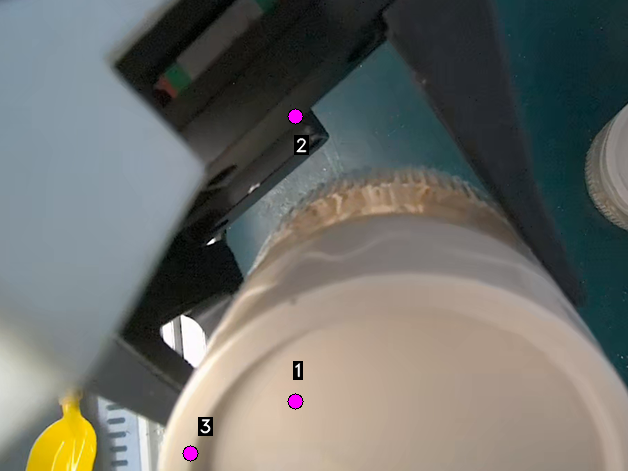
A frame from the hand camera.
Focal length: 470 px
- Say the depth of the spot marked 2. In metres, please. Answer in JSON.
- {"value_m": 0.102}
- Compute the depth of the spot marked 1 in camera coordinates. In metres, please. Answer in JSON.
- {"value_m": 0.069}
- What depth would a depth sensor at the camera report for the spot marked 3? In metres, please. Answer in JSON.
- {"value_m": 0.072}
